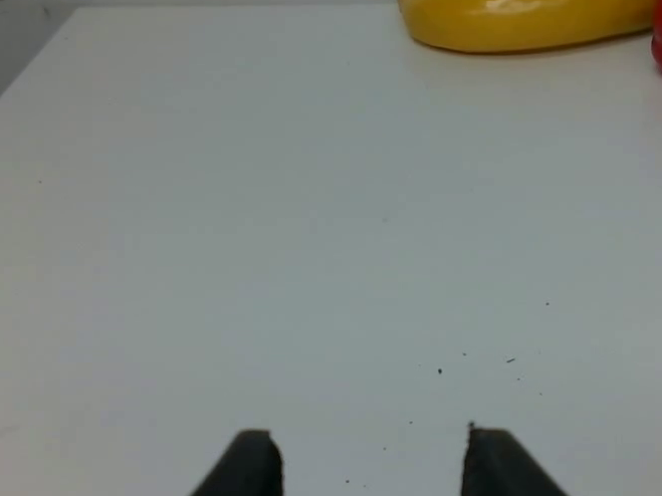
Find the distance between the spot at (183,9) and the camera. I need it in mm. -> 569
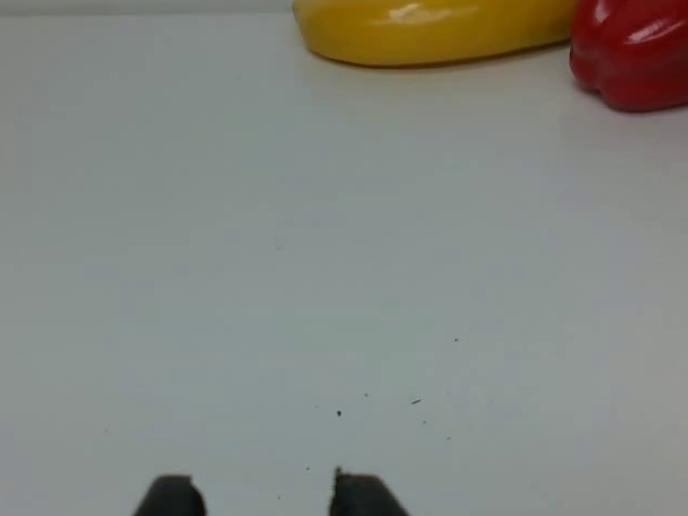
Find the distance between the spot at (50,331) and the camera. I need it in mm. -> 347
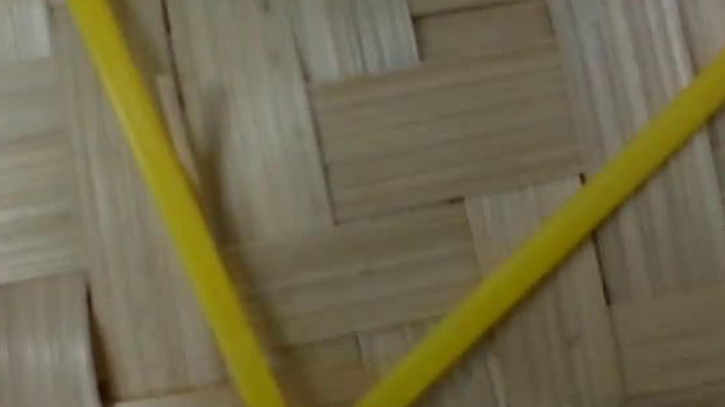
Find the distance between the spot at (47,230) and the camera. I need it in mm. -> 137
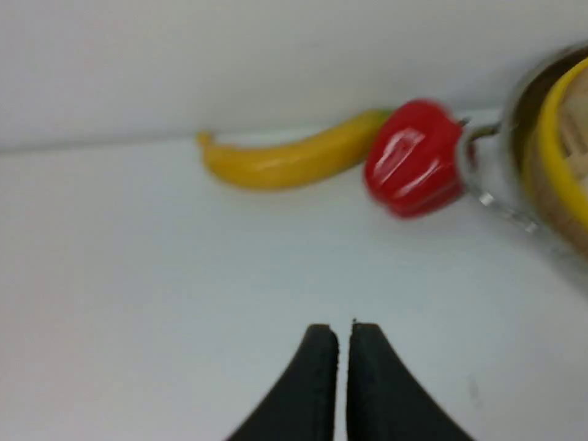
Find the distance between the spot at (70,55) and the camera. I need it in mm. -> 414
